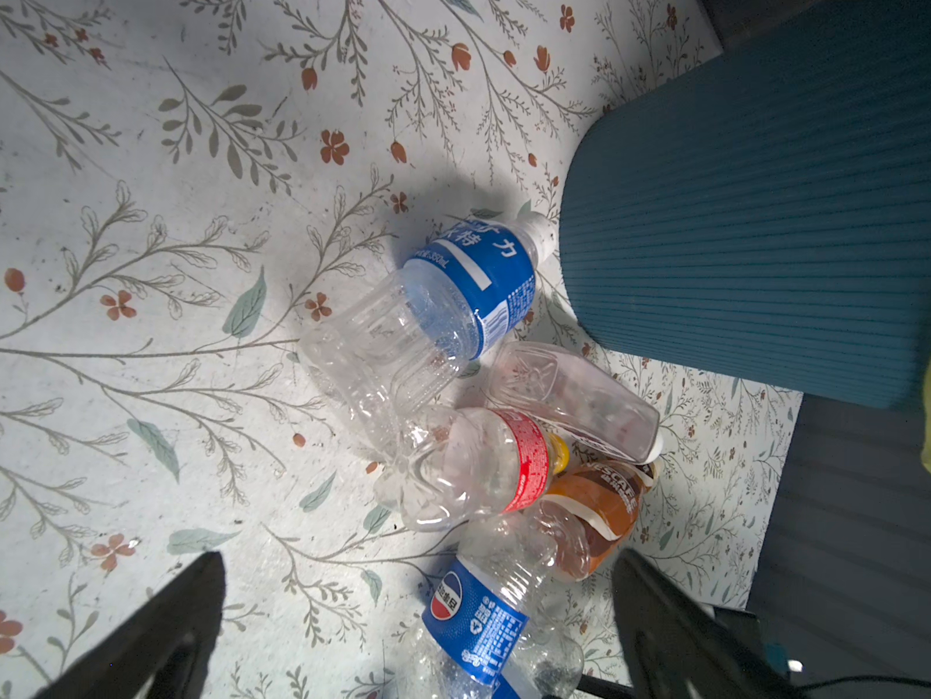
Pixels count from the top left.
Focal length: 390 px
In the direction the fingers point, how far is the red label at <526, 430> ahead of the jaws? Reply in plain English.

13.4 centimeters ahead.

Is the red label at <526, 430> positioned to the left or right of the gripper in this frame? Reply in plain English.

Right!

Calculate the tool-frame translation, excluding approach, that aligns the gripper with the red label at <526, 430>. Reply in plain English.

Go 7.0 centimeters to the right and 6.2 centimeters down.

